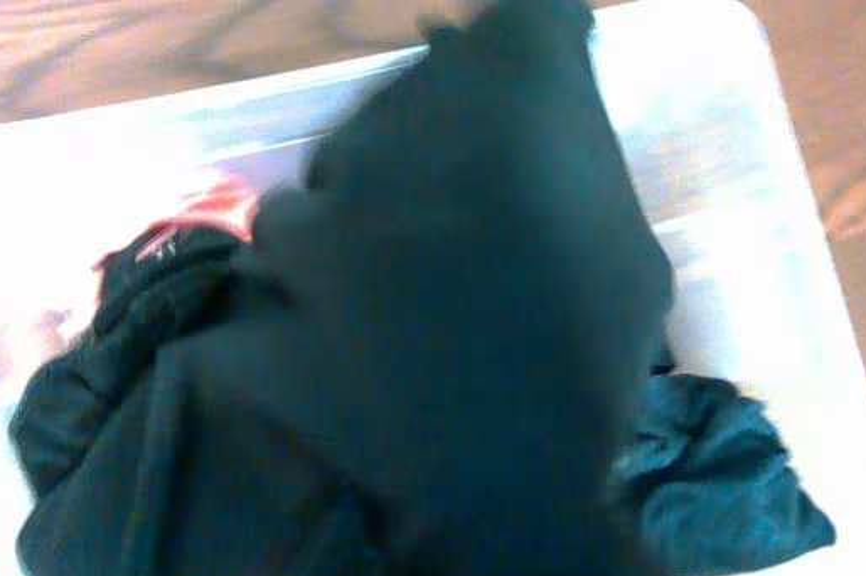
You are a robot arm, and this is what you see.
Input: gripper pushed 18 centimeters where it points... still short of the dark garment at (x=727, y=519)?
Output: no
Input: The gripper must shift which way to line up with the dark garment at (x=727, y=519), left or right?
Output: right
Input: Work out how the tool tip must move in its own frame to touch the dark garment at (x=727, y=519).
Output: right: 13.1 centimeters, down: 13.1 centimeters, forward: 11.5 centimeters
